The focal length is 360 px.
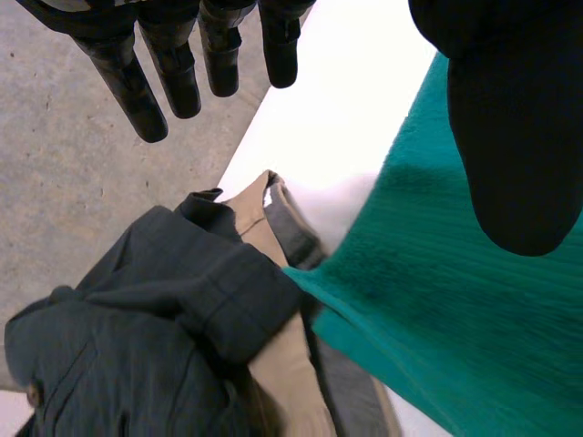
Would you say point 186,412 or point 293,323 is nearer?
point 186,412

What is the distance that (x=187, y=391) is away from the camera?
0.156 meters

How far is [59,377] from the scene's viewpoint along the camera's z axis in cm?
21.6

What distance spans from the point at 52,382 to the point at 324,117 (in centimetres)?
31.7

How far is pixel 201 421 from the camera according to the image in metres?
0.144

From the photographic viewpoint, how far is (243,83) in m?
0.598

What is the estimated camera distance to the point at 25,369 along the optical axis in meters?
0.244

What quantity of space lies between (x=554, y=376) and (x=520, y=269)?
0.138ft

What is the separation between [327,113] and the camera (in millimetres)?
374

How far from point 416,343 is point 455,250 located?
0.165 ft

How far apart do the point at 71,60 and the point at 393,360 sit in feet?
1.814

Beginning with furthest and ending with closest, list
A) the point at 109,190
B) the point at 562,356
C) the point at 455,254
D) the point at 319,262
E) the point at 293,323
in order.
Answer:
the point at 109,190 → the point at 319,262 → the point at 293,323 → the point at 455,254 → the point at 562,356

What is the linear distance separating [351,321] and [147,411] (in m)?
0.112

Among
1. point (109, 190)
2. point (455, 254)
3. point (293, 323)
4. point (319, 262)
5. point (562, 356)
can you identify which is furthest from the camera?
point (109, 190)

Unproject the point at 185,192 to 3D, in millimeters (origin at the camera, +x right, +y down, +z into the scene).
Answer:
(-176, -48, 589)

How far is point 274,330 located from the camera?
21.3cm

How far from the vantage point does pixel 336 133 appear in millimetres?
338

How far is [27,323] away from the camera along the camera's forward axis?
0.267 m

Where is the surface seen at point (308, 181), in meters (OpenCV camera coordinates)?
(0.015, -0.038, 0.339)

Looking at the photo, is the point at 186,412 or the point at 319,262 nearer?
the point at 186,412

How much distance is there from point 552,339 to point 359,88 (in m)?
0.272

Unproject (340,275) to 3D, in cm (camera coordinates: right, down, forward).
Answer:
(3.1, 3.5, 23.2)

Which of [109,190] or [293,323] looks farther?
[109,190]
